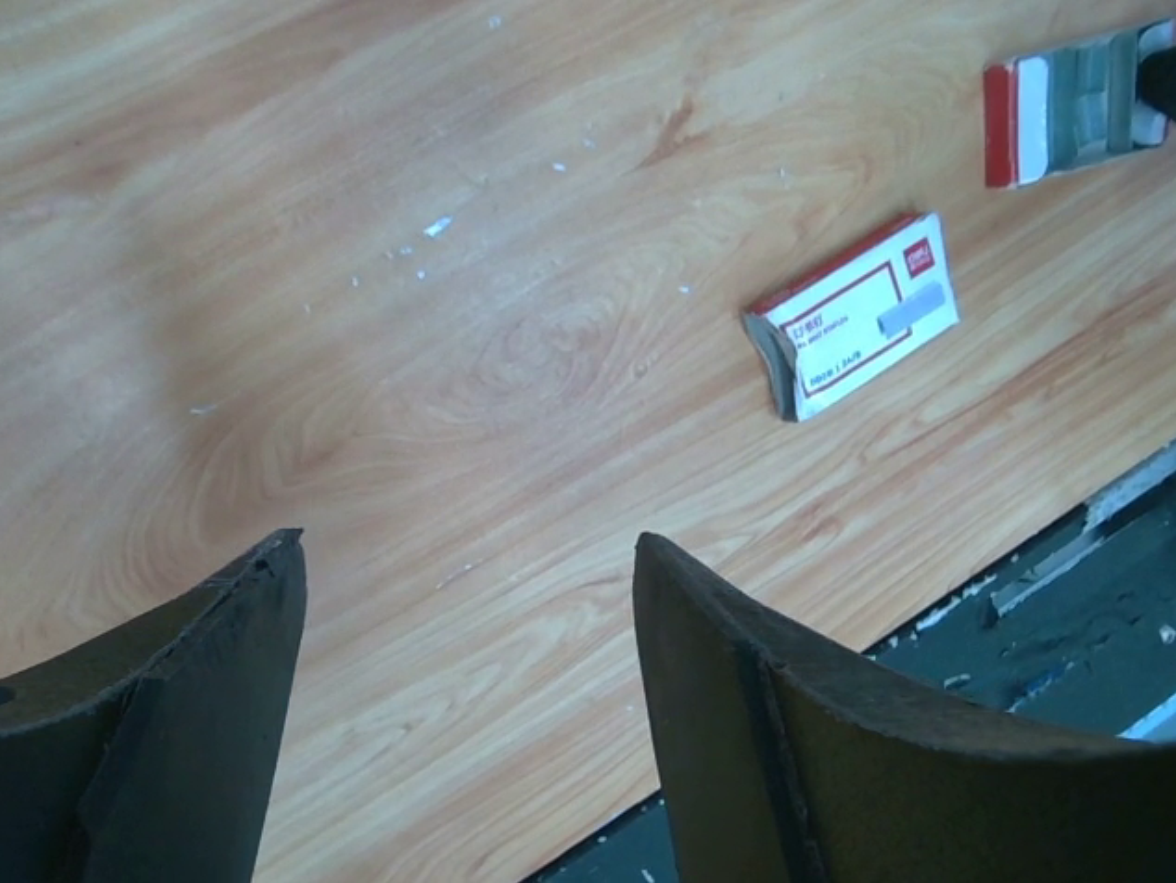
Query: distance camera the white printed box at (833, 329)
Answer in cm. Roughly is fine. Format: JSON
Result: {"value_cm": 25}
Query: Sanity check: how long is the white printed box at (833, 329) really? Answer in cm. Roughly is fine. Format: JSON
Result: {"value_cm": 7}
